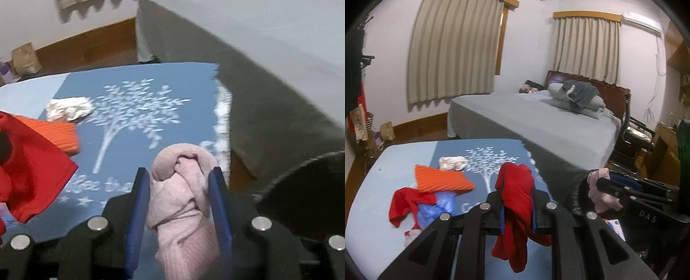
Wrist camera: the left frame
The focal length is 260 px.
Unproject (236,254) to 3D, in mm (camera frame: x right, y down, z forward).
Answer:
(19, 35, 70)

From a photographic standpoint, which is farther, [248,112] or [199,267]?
[248,112]

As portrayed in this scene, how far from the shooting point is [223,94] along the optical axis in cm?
42.8

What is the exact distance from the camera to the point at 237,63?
701 mm

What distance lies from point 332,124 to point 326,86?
9.9 centimetres

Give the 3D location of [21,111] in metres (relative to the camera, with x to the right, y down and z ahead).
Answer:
(-0.315, -0.053, 0.471)

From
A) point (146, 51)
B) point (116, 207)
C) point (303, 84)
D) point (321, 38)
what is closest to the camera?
point (116, 207)

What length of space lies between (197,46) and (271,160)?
0.524 meters

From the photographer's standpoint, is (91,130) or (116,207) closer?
(116,207)

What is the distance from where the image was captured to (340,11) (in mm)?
802

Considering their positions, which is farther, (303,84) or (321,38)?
(321,38)

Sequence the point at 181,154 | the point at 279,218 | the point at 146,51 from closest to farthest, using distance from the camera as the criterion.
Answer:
1. the point at 181,154
2. the point at 279,218
3. the point at 146,51

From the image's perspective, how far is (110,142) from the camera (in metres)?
0.359

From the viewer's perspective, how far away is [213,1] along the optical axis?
101.2 cm

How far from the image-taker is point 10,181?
0.151 meters

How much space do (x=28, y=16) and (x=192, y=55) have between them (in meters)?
1.641

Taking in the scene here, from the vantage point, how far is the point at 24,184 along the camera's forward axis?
0.536 ft

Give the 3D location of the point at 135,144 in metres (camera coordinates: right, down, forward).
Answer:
(-0.051, 0.006, 0.349)

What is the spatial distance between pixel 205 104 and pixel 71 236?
0.346 meters

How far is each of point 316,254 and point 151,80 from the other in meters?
0.437

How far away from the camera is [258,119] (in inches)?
27.35

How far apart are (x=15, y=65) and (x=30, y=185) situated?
2206mm

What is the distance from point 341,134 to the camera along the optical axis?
1.324 feet
